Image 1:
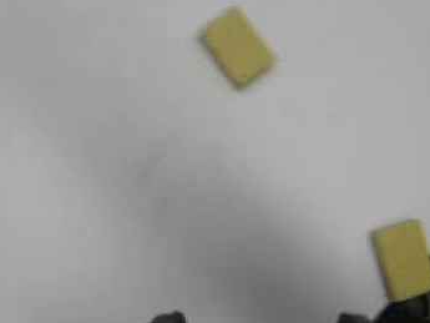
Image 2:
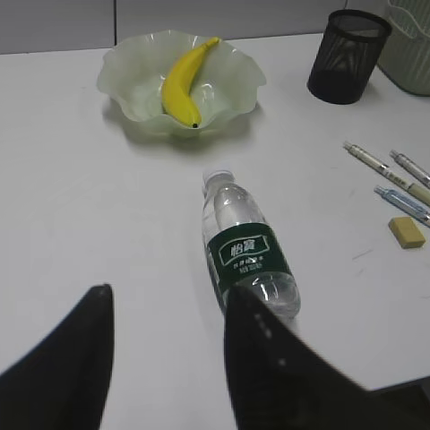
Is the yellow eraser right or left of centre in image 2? Right
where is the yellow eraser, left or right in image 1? Right
